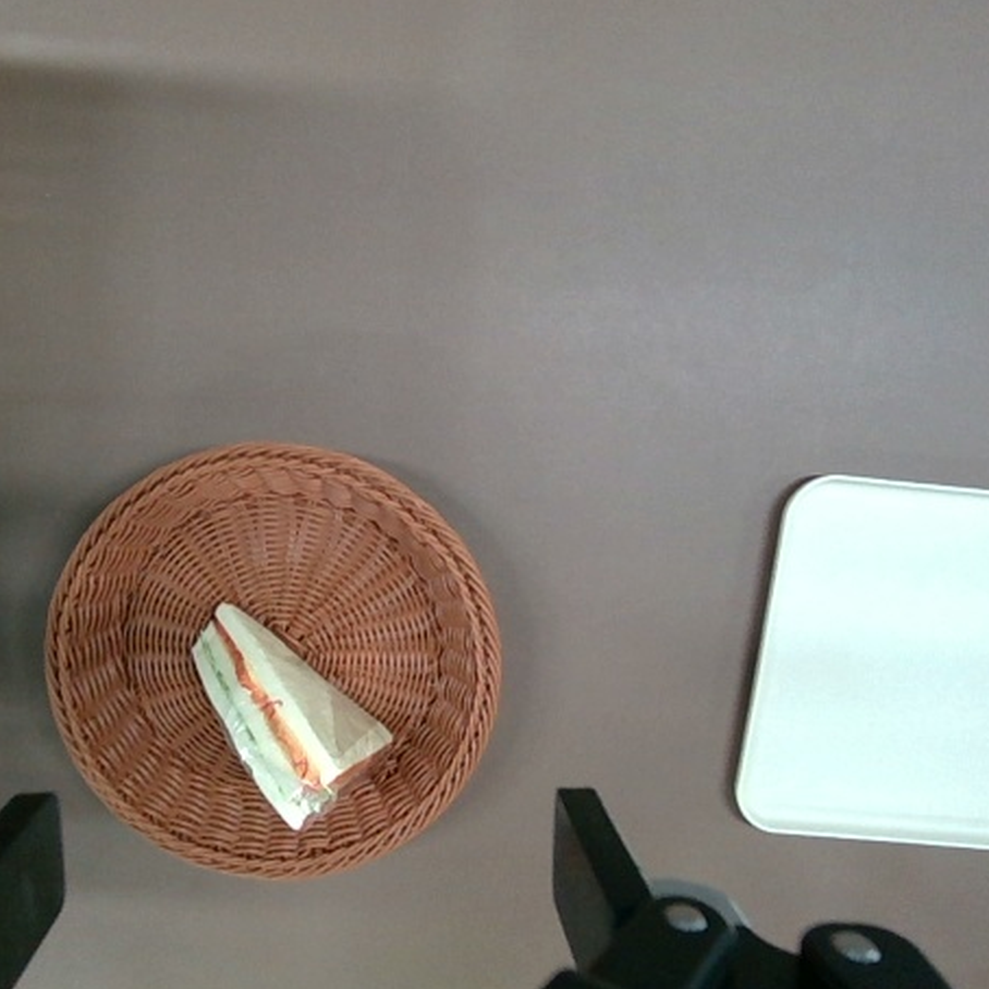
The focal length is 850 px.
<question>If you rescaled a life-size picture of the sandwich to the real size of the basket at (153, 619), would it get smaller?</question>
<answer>no</answer>
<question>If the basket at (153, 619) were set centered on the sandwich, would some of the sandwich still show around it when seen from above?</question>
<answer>no</answer>
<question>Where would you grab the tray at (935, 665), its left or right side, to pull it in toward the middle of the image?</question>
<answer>left</answer>
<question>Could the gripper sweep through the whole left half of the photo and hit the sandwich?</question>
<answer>yes</answer>
